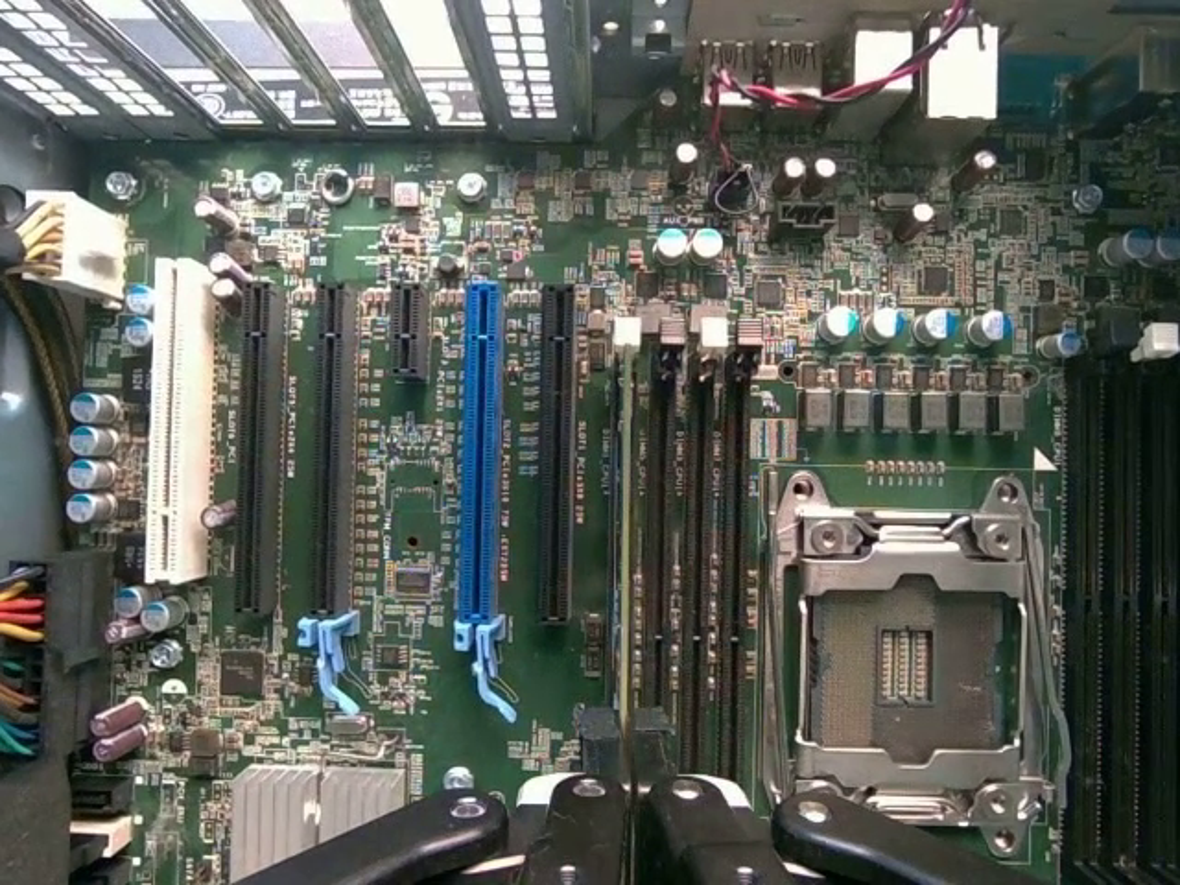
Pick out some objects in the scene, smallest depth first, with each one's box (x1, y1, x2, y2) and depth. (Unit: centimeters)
silver metal heatsink: [230, 763, 406, 883]; 19.2 cm
white power connector: [24, 190, 127, 308]; 19.2 cm
green computer motherboard: [94, 118, 1165, 885]; 19.4 cm

